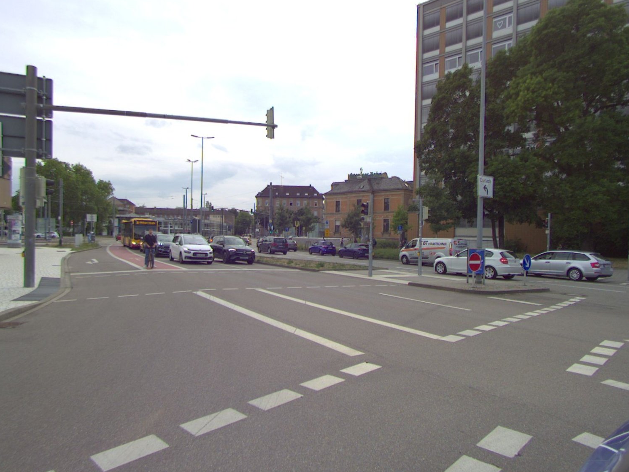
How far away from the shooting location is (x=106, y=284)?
12.6 metres

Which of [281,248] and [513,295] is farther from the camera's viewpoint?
[281,248]

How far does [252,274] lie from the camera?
16878 millimetres

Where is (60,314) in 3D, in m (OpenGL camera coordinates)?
(-4.82, -1.44, -7.57)

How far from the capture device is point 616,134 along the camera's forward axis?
30.3 m

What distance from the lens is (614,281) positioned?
2071 centimetres

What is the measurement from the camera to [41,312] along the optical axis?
777cm

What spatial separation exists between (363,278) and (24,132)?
12.7m

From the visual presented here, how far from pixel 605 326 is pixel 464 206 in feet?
104

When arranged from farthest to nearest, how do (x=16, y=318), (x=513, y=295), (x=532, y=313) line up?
(x=513, y=295)
(x=532, y=313)
(x=16, y=318)

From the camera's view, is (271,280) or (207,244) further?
(207,244)

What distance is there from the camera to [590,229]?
35696 mm

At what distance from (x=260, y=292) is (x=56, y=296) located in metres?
5.19

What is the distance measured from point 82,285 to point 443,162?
3191 centimetres

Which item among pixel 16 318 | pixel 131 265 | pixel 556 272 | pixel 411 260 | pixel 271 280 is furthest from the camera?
pixel 411 260

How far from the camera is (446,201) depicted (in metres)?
33.3

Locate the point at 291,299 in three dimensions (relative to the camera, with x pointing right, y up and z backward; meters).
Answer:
(-0.56, -1.46, -9.87)

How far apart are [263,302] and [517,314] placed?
17.7 ft

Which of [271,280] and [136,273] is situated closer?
[271,280]

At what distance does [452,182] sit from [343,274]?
2336cm

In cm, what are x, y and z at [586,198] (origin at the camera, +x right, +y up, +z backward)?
(1846, 248, -3047)

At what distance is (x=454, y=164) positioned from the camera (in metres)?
35.4

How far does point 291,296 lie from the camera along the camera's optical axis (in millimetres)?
10569
